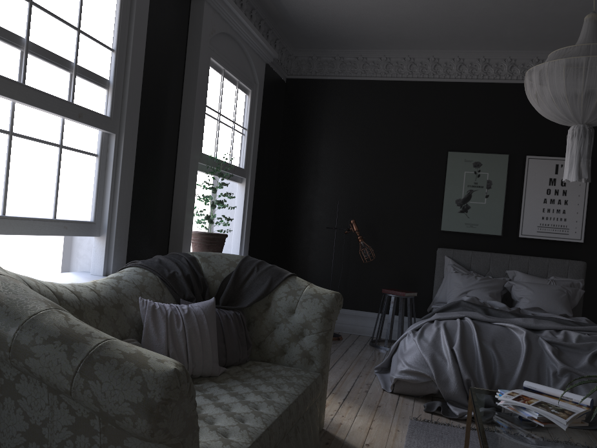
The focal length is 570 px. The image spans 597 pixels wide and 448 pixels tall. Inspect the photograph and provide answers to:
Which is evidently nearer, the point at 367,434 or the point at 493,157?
the point at 367,434

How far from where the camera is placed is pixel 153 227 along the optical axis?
189 inches

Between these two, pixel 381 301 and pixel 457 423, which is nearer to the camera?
pixel 457 423

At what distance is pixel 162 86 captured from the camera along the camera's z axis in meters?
4.76

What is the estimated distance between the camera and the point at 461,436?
4056 mm

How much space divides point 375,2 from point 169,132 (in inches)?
114

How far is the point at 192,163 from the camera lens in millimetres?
5114

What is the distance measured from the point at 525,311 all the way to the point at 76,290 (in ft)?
16.0

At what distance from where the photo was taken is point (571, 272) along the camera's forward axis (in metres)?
7.14

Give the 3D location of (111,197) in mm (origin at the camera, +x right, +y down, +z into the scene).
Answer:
(-1302, -182, 3959)

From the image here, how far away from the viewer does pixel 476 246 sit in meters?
7.57

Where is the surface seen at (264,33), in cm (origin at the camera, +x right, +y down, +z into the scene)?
(-41, -232, 702)

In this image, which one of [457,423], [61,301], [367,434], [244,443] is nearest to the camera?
[244,443]

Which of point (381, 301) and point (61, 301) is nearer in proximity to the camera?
point (61, 301)

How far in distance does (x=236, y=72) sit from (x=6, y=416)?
4.77 m

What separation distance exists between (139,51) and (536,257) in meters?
5.47

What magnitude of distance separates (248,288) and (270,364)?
1.79ft

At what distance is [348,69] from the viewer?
8.00m

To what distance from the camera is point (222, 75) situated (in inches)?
227

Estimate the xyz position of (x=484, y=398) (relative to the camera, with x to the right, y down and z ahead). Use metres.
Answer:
(0.97, 0.91, 2.99)

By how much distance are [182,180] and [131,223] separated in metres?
0.78

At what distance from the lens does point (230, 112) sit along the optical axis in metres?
6.05

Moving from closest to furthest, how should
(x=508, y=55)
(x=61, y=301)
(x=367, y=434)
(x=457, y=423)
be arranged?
(x=61, y=301) → (x=367, y=434) → (x=457, y=423) → (x=508, y=55)
